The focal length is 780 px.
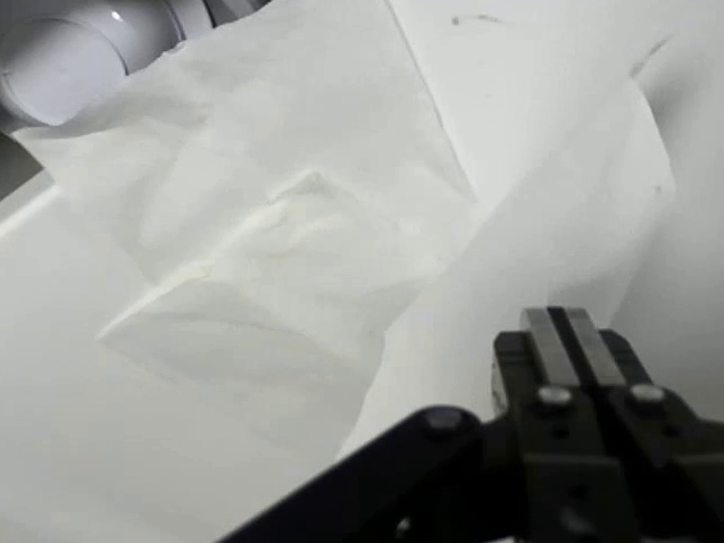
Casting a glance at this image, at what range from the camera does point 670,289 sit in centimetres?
40.4

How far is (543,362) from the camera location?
0.143 meters

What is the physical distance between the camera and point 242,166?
334 mm

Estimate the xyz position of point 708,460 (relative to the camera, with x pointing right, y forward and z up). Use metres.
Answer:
(0.046, 0.101, -0.025)

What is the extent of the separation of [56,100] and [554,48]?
0.298 m

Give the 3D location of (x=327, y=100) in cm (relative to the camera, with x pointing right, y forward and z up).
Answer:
(-1.3, 31.8, 7.0)

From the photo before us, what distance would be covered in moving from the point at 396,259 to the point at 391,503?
0.274 m

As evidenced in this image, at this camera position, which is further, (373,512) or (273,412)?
(273,412)

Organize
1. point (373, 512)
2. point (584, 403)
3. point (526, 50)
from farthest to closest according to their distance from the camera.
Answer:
point (526, 50)
point (584, 403)
point (373, 512)

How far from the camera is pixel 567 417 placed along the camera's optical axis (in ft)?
0.388

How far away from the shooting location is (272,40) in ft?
0.978

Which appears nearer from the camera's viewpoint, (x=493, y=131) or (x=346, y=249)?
(x=493, y=131)

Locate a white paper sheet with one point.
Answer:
(534, 210)

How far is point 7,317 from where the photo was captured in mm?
374

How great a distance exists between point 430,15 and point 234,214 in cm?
12.1

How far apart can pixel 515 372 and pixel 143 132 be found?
0.223m

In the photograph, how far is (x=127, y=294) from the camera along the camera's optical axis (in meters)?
0.373

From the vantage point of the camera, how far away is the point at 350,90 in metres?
0.316
